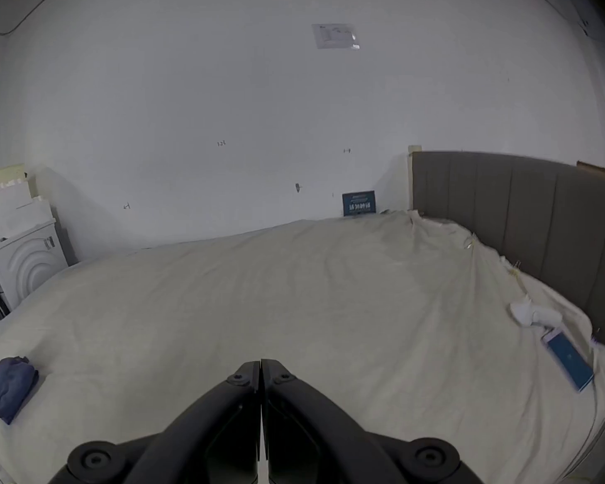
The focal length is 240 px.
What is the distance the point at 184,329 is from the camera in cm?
43.7

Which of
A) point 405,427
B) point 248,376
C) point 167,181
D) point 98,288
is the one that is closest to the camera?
point 248,376

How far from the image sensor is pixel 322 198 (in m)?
1.196

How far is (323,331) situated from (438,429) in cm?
26.4

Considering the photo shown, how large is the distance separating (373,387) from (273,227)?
0.922m

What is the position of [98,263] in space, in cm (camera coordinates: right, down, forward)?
(-106.9, 9.5, 92.0)

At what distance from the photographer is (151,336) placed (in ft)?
1.361

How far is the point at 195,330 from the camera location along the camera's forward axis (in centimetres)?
43.6

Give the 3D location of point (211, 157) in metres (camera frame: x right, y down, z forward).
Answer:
(-0.445, -0.434, 1.079)

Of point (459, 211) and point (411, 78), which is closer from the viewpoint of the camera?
point (459, 211)

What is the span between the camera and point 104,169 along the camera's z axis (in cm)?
101.0

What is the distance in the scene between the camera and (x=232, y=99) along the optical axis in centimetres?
99.8

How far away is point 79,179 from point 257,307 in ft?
4.868

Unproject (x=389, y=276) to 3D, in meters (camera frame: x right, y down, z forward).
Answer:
(0.221, 0.081, 0.567)

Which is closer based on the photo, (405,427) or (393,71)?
(405,427)

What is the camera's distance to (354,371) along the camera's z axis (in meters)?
0.325

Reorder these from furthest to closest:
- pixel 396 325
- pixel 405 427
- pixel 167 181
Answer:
1. pixel 167 181
2. pixel 396 325
3. pixel 405 427

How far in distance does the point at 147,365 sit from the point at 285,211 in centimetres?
96.9

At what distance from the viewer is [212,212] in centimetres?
116.6

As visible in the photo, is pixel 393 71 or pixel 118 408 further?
pixel 393 71

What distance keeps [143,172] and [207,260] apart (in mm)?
731

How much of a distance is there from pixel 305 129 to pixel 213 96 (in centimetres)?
49.0

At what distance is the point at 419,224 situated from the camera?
87.5 cm
